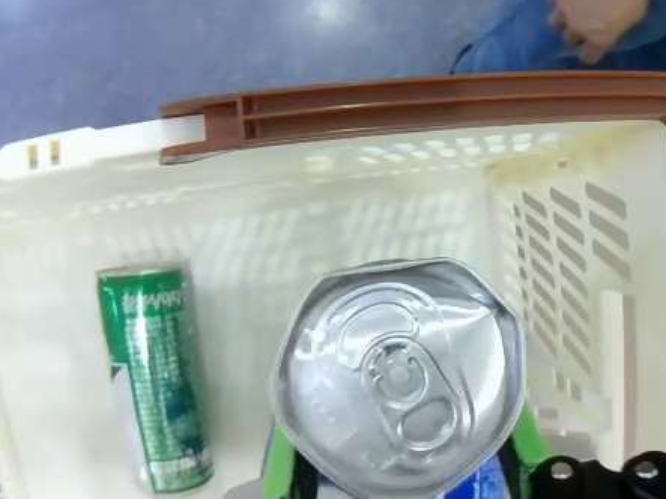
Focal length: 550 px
> Between the surface at (564, 326) and the surface at (124, 133), what's closest to the camera? Format: JSON
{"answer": "surface at (124, 133)"}
> Estimate depth: the surface at (158, 289). Give it in millimetres. Format: JSON
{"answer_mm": 281}
> From the camera, how far is the held green can at (399, 379), in millimetres? Format: JSON
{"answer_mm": 116}
> Which of the surface at (124, 0) and the surface at (32, 367) is the camera farther from? Format: JSON
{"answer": "surface at (124, 0)"}
